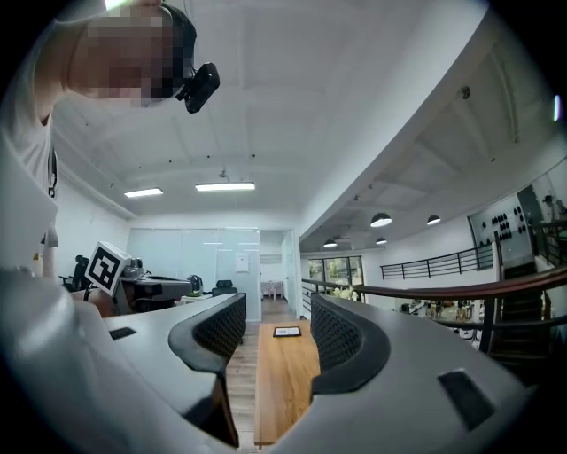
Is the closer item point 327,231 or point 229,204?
point 229,204

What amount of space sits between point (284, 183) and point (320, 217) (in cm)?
178.9

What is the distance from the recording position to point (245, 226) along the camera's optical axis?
3.585 metres

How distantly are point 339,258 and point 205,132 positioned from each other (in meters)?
8.225

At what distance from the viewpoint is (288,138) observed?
2.487 meters

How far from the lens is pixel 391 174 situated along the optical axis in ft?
10.735

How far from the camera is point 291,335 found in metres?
0.829

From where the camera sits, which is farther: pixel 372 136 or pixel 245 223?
pixel 245 223

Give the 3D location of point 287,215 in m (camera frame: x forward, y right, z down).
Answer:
(3.849, 0.123, -0.370)

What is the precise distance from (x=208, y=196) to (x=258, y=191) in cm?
151.7

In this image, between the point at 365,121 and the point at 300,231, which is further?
the point at 300,231

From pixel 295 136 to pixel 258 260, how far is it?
9.848 feet

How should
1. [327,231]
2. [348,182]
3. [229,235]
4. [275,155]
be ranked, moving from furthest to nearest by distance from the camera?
[327,231]
[229,235]
[275,155]
[348,182]

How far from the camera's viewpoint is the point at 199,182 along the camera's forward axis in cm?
331.1

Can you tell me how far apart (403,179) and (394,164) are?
1036 mm

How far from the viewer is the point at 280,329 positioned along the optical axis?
0.932m

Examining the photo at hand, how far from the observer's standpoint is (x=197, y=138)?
226.4cm

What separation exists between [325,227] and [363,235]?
1.872 metres

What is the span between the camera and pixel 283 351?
2.103 feet

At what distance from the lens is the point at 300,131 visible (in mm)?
2318

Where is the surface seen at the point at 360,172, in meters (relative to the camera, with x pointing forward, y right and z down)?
(1.276, 0.831, -0.599)

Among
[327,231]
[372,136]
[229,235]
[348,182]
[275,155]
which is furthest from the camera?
[327,231]

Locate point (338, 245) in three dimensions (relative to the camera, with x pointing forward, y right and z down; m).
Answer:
(6.203, 2.698, 0.840)
